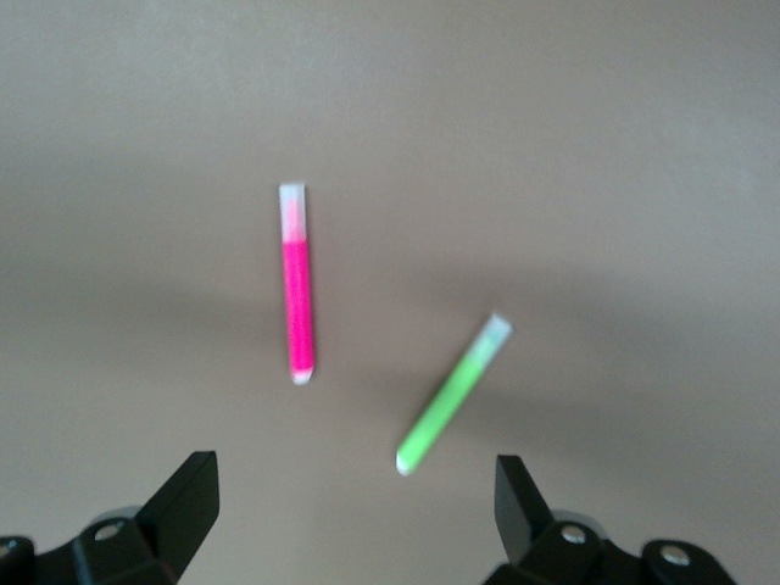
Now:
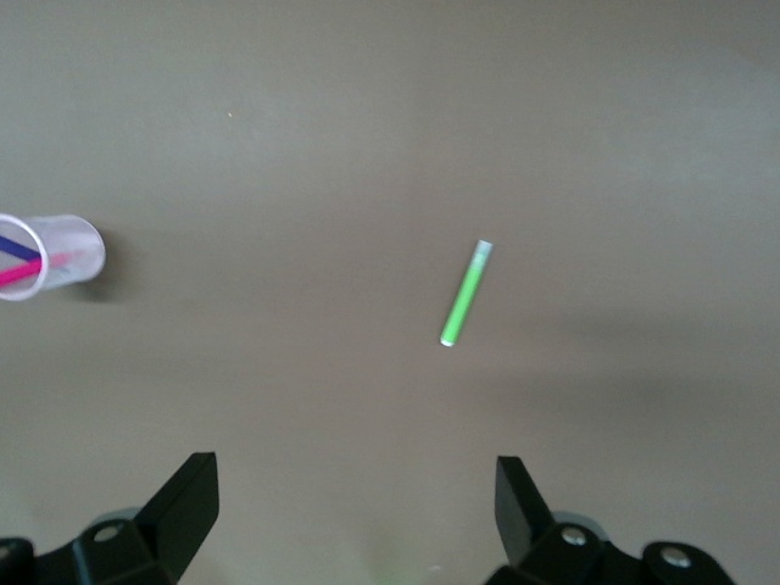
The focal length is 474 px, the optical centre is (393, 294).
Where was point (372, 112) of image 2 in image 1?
[348, 50]
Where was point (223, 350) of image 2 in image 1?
[28, 407]
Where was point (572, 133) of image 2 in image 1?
[694, 169]
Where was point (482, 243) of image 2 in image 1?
[494, 320]
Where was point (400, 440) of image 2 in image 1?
out of view
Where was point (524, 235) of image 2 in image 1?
[568, 324]
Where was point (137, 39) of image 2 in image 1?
out of view
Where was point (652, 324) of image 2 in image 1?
[728, 494]
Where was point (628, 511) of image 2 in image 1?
out of view
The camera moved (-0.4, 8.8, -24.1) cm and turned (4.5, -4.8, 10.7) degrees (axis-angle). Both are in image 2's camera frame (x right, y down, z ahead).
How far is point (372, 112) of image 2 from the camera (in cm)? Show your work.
In image 1: (348, 50)
Lens distortion: small
With the camera's turn undone = (348, 50) rotated by (-4.5, 4.8, -10.7) degrees = (349, 105)
Parallax in x = 349 - 372 = -23 px
Pixels from centre = 349 - 393 = -44 px
Depth = (focal length · move right - pixels from centre · move ahead) / parallax = (474 · (-0.4) - (-44) · (-24.1)) / (-23) = (-189.6 - 1060.4) / (-23) = -1250 / (-23) = 54.3 cm
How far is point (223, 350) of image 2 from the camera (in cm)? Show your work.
In image 1: (28, 407)
Lens distortion: small
With the camera's turn undone = (28, 407) rotated by (-4.5, 4.8, -10.7) degrees = (108, 500)
Parallax in y = 500 - 350 = 150 px
Pixels from centre = 500 - 294 = 206 px
Depth = (focal length · move down - pixels from centre · move ahead) / parallax = (474 · 8.8 - 206 · (-24.1)) / 150 = (4171.2 - (-4964.6)) / 150 = 9135.8 / 150 = 60.9 cm
